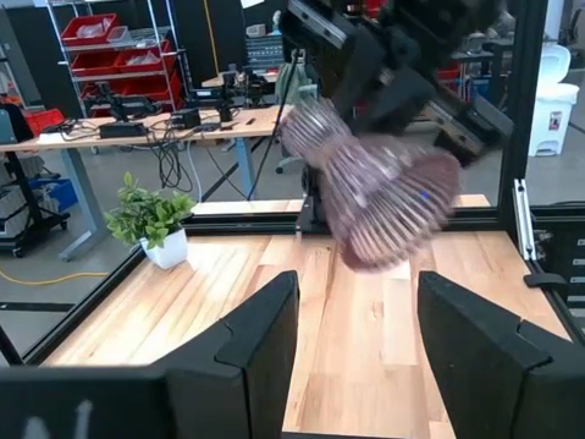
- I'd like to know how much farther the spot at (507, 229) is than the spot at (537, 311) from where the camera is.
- roughly 0.19 m
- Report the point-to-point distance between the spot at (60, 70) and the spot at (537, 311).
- roughly 5.76 m
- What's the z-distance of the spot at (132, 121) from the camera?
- roughly 2.41 m
